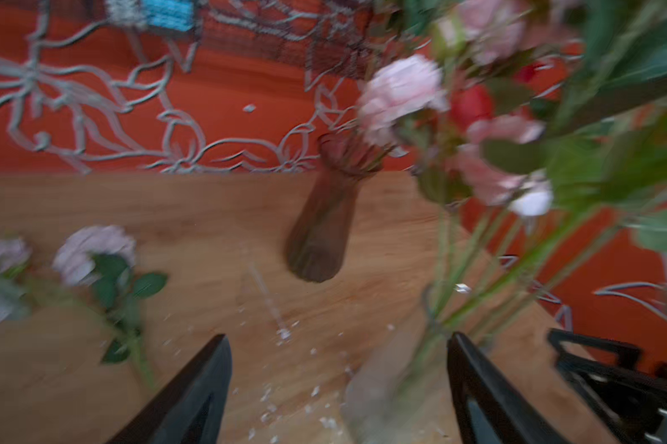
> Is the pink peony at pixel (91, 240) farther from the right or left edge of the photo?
Right
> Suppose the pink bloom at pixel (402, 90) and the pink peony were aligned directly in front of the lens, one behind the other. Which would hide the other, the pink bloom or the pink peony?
The pink bloom
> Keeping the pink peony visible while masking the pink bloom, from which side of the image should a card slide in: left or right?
Right
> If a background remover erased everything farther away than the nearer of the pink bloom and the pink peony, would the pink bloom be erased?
No
